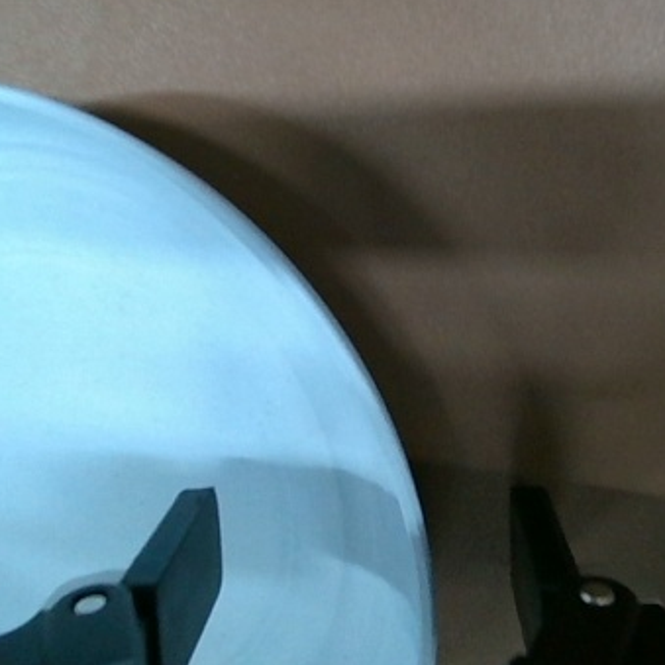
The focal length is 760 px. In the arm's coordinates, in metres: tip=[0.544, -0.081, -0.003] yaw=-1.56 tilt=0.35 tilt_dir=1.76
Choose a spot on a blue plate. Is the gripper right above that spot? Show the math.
Blue plate: at (14, 361)
Spot straight below the gripper: (362, 520)
Offset right in the image ≈ -0.095 m
Offset up in the image ≈ 0.027 m
Image right, in the arm's axes = (cos(yaw), sin(yaw)) = (cos(-1.56), sin(-1.56)) = (0.011, -1.000)
Image up, in the arm's axes = (-sin(yaw), cos(yaw)) = (1.000, 0.011)
Move = offset right * image right + offset up * image up = -0.095 * (0.011, -1.000) + 0.027 * (1.000, 0.011) = (0.026, 0.095) m
New position = tip + move = (0.544, -0.081) + (0.026, 0.095) = (0.570, 0.014) m
Distance to move = sqrt(0.026^2 + 0.095^2) = 0.098 m
Lined up (within 0.02 m)? 0.098 >= 0.02, so no
